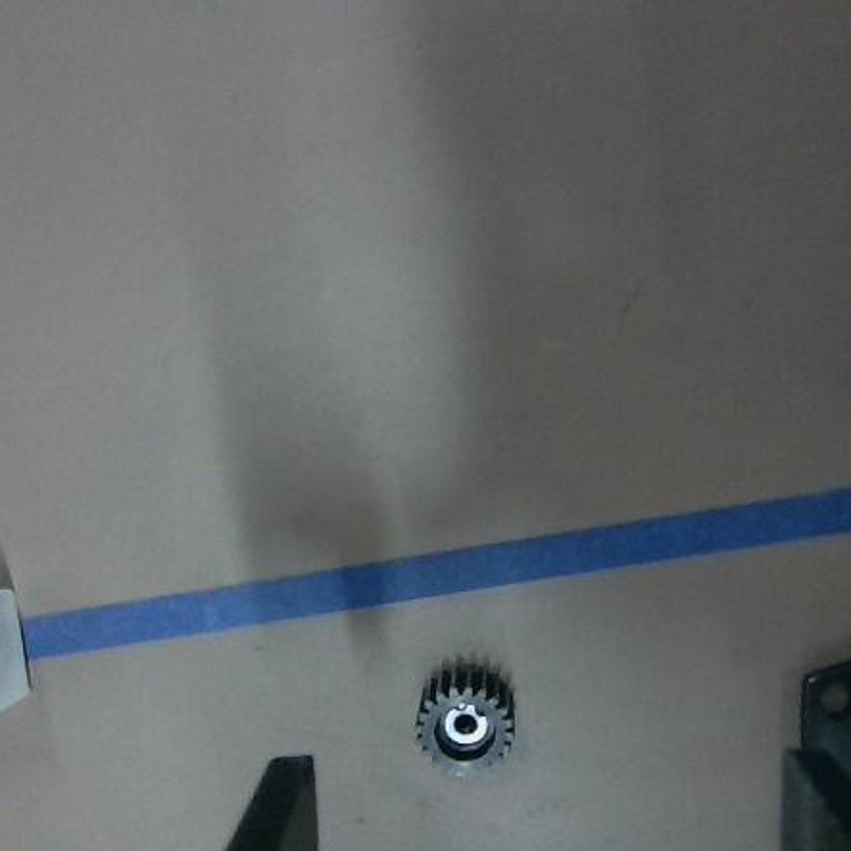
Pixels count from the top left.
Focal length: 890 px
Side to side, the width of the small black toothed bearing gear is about 2 cm.
